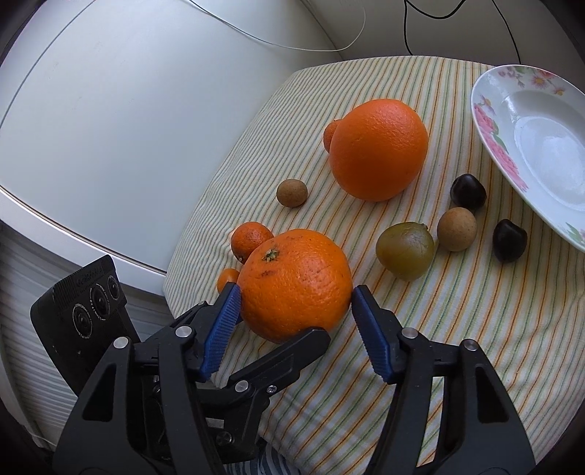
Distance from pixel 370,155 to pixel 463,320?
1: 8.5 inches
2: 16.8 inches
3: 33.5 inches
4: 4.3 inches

4

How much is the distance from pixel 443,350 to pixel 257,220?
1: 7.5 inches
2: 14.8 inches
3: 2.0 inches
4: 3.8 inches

1

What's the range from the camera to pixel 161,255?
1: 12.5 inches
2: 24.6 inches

1

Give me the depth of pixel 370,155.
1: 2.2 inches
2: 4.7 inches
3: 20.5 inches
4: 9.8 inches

2

